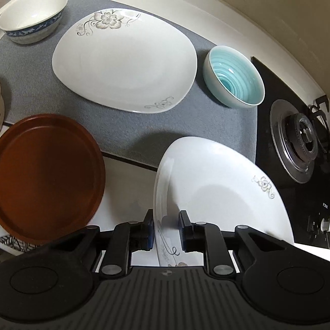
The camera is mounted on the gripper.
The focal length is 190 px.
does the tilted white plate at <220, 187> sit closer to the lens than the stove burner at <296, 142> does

Yes

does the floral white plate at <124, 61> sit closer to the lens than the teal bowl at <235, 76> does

Yes

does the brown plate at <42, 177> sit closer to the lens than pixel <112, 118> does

Yes

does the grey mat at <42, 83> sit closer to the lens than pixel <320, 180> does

Yes

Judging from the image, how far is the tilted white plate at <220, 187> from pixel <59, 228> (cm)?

Best guess: 18.4 centimeters.

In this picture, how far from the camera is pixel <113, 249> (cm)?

It's 7.4 centimeters away.

